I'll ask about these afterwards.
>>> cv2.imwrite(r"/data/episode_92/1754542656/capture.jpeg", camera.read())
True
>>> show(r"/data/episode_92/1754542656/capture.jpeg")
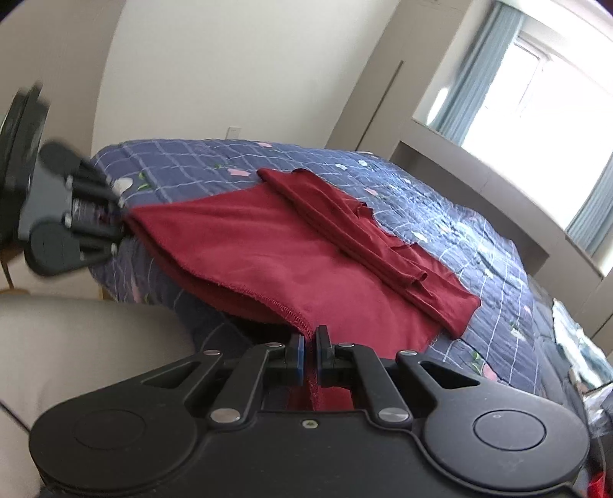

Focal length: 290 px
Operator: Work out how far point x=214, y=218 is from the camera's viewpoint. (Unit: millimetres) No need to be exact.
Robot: 358
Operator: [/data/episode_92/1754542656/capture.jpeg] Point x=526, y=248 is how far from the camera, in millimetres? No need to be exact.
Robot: 1614
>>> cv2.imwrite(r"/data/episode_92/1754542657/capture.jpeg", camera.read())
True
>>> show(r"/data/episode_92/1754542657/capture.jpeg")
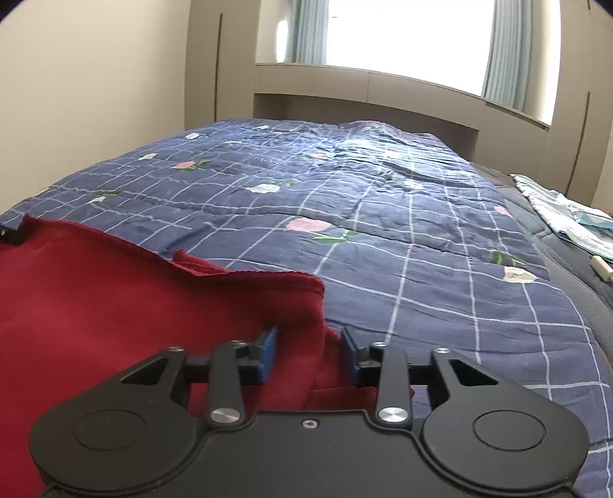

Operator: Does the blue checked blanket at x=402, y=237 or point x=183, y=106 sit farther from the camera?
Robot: point x=183, y=106
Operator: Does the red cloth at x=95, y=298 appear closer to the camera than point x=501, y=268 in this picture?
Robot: yes
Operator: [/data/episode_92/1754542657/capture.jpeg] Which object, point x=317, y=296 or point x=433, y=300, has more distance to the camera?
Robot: point x=433, y=300
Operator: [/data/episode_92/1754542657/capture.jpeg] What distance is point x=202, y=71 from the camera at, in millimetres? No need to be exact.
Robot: 1469
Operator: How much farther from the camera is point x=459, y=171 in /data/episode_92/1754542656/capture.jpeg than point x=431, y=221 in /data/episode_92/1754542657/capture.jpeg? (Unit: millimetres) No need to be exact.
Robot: 1367
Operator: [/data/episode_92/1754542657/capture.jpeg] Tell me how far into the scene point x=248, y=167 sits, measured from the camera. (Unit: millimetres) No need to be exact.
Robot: 503
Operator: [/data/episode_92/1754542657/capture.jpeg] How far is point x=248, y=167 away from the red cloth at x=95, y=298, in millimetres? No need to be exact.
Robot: 410
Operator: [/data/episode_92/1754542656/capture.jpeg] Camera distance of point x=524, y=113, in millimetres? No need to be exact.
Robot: 1687
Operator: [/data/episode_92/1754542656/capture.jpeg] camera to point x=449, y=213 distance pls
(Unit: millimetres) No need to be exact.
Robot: 1174
